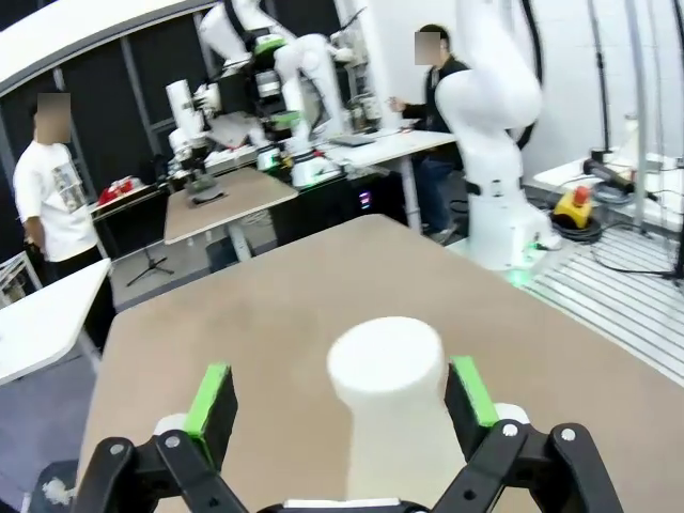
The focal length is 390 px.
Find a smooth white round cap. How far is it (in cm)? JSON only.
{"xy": [388, 355], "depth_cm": 16.6}
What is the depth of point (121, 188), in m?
3.52
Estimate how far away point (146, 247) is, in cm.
401.1
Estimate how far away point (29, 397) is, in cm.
198.0
